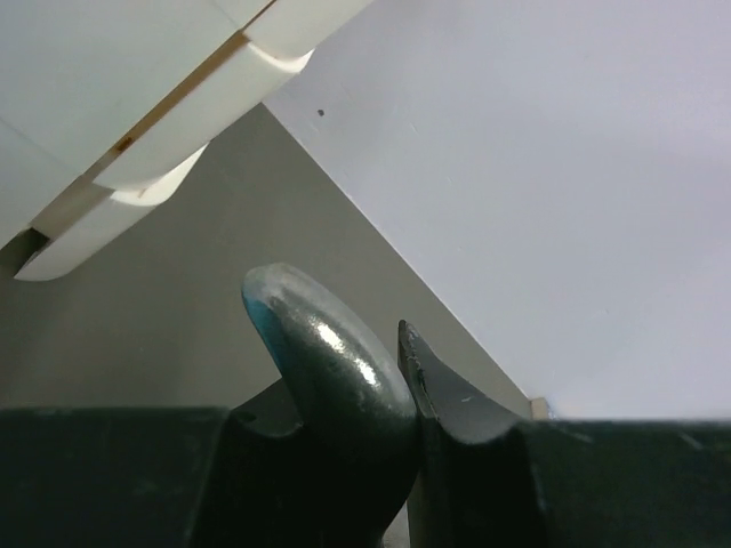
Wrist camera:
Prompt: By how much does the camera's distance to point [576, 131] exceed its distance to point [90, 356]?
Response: 8 inches.

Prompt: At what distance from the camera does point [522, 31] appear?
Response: 14 inches.

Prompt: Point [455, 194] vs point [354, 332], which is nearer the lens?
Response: Point [354, 332].

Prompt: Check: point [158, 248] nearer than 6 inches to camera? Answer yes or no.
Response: No.

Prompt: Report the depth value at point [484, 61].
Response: 15 inches.

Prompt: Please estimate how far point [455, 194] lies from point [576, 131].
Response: 5 inches.

